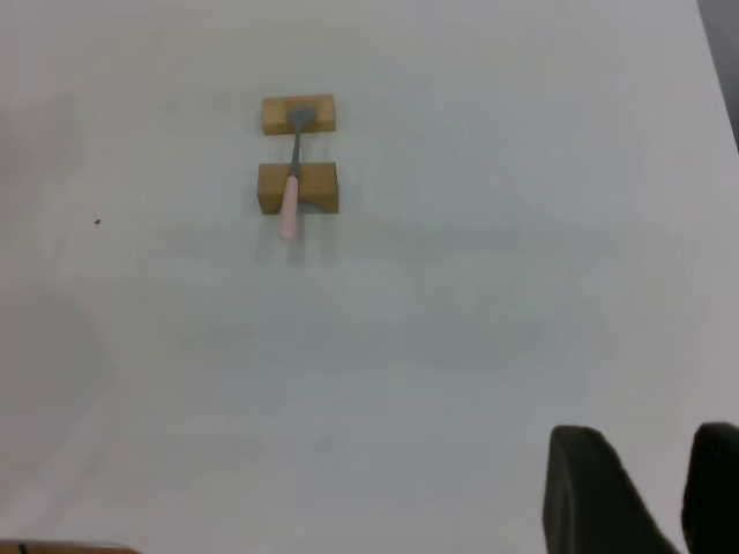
So how far is the spot at (180, 246) from the pink spoon at (291, 189)?
1. 10.5 cm
2. 17.2 cm
Answer: 1
Out of the spot at (180, 246) and the spot at (124, 25), which one is the farther away?
1. the spot at (180, 246)
2. the spot at (124, 25)
Answer: 2
Quick one: the spot at (491, 184) nearer the lens than the spot at (174, 510)?
1. Yes
2. No
Answer: 2
